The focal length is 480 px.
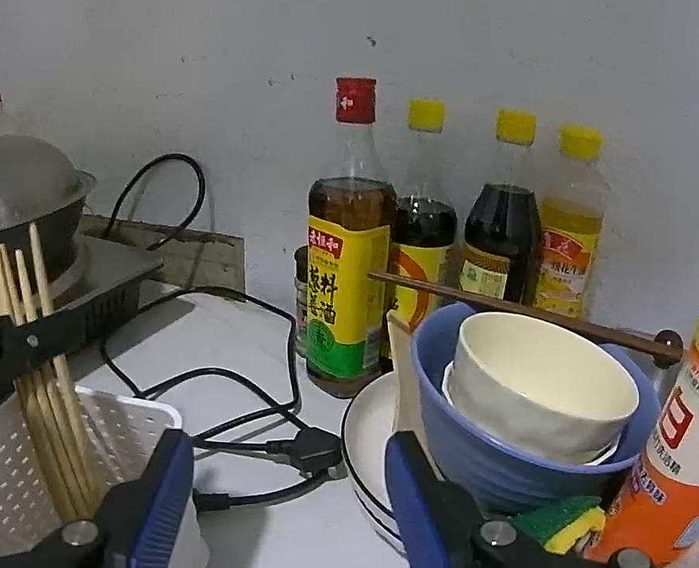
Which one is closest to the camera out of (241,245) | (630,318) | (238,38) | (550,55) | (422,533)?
(422,533)

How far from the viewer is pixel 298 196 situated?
1.669ft

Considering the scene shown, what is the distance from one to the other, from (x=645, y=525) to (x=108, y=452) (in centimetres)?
27.4

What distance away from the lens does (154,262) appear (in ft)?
1.549

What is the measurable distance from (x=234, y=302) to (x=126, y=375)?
18.0 cm

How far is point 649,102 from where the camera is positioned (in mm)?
336

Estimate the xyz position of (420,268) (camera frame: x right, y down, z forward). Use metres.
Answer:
(0.059, -0.013, 0.398)

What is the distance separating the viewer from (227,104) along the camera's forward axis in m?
0.499

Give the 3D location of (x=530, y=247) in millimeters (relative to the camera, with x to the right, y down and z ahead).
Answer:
(144, -30, 362)

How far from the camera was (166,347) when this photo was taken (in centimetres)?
46.6

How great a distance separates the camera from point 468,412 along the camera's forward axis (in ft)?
0.813

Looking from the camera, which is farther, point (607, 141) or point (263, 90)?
point (263, 90)

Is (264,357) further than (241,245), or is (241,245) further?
(241,245)

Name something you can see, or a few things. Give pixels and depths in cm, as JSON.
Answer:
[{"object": "dark chopstick", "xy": [542, 316], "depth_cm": 32.4}]

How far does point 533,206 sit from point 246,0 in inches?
14.02

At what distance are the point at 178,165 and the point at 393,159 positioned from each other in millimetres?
272

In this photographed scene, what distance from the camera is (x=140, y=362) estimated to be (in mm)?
440

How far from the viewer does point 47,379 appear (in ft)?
0.677
